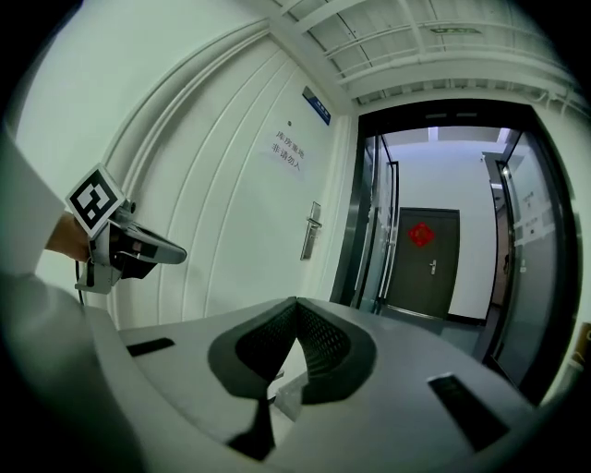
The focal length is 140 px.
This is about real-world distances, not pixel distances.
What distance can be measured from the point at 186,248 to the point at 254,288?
30.7 cm

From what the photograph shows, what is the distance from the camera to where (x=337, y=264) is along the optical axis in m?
0.977

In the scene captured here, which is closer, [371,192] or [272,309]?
[272,309]

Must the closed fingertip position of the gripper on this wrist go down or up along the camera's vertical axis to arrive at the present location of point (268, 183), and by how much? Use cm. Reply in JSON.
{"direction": "up", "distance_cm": 26.3}

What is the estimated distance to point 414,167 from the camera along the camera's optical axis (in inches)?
109.65

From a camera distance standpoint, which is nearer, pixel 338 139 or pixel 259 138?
pixel 259 138

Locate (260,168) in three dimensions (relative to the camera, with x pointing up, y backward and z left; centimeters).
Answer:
(26.3, -52.4, 14.4)

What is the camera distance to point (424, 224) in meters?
2.495

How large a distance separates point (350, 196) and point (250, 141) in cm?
83.5

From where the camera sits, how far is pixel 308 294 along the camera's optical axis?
77.5cm

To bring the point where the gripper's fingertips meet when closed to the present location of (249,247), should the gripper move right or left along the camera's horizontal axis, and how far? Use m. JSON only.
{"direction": "left", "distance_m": 0.174}

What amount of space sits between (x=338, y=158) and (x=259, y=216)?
28.52 inches

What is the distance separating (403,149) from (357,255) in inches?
162.87

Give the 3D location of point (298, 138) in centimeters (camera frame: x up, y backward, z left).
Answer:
(50.3, -65.0, -1.1)

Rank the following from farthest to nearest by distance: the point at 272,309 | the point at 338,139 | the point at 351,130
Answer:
the point at 351,130 > the point at 338,139 > the point at 272,309

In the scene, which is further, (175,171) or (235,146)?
(235,146)

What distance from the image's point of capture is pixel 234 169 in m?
0.447

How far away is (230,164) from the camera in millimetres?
435

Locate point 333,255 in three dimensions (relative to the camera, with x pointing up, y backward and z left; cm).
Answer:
(-14.8, -92.7, -25.3)

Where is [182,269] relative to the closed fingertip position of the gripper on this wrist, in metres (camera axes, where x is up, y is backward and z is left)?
(-0.056, -0.245, 0.343)

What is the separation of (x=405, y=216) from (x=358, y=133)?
103.83 inches

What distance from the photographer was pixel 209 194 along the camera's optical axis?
1.304 feet

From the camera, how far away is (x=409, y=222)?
107.84 inches

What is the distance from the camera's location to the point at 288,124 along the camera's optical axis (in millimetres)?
593

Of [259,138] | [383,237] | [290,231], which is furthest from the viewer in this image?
[383,237]

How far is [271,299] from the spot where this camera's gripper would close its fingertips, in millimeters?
577

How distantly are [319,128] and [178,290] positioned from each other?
3.564 ft
